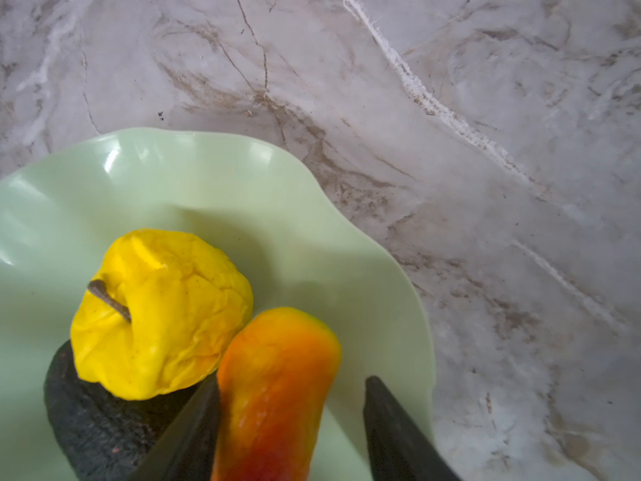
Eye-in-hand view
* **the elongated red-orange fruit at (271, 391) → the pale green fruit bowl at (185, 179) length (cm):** 9.0
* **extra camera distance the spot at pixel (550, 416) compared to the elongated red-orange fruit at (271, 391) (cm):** 6.7
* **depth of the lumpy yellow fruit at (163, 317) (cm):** 9.2
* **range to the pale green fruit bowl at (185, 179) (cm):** 11.7
